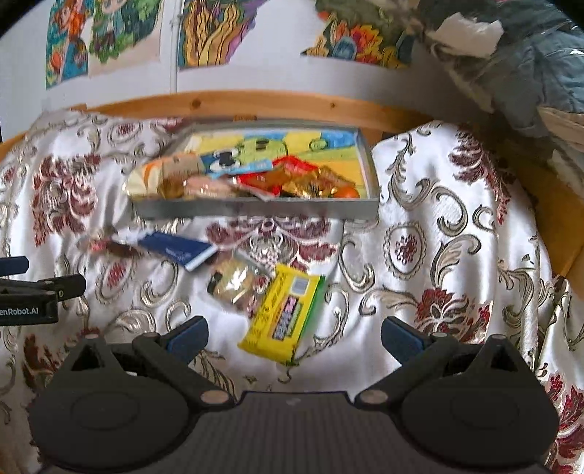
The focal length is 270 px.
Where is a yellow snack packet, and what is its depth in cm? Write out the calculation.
Position in the image: (292, 295)
Opposite edges: (262, 303), (306, 323)
Size in the image = √((306 − 262)² + (323 − 303)²) = 48 px
Actual size ≈ 5.0 cm
Depth = focal length × actual size ÷ size in the image = 270 × 5.0 ÷ 48 = 28.1 cm
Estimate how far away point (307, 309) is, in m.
0.27
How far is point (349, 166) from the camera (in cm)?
42.9
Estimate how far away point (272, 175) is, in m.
0.37
